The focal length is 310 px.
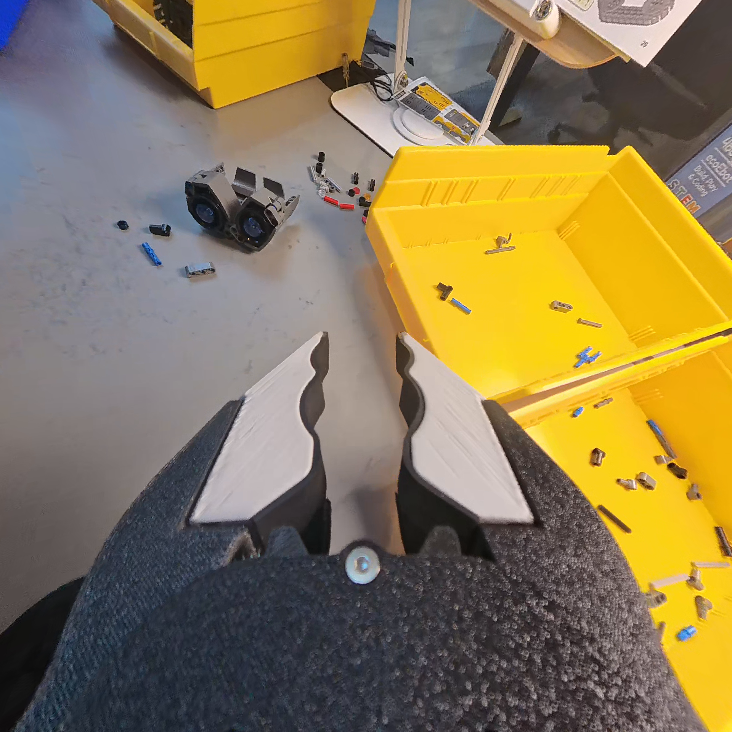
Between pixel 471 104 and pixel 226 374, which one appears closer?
pixel 226 374

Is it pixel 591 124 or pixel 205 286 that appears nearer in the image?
pixel 205 286

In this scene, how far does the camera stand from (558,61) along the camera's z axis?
277mm

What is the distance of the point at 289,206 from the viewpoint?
293mm

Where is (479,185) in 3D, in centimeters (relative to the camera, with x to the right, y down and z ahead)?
(11.1, -17.5, 29.8)

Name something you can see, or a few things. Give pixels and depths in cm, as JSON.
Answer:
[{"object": "grey table", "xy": [119, 356], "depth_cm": 23.5}]

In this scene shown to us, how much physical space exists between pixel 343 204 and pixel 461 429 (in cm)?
32.9

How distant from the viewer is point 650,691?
4.2 centimetres

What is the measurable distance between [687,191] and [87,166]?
62.8cm

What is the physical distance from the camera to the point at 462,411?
0.090 meters

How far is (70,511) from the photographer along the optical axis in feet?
0.633

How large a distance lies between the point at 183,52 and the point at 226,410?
16.45 inches

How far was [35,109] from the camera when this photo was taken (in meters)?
0.307

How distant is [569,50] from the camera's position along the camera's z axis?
269 mm

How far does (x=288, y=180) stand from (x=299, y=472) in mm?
365

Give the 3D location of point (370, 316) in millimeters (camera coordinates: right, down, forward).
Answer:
(5, -48, 298)

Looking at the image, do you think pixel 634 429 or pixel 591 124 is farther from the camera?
pixel 591 124

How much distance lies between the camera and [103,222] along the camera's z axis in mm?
276
